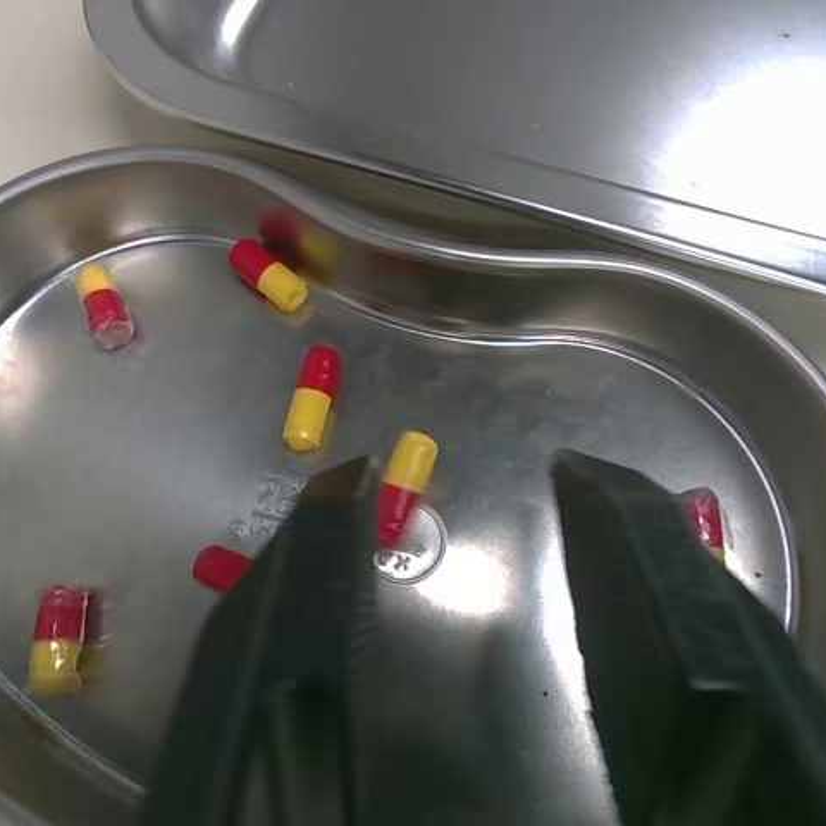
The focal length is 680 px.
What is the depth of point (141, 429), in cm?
13.3
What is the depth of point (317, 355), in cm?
13.4
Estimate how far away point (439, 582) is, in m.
0.121
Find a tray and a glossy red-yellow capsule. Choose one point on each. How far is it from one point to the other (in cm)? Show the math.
Tray: pixel (33, 456), depth ≈ 13.0 cm
Glossy red-yellow capsule: pixel (105, 310), depth ≈ 13.7 cm
Gap across the image ≈ 3.2 cm
Depth gap = 13.7 − 13.0 = 0.7 cm
Straight-line distance = √(gap across the image² + depth gap²) = √(3.2² + 0.7²) = 3.3 cm
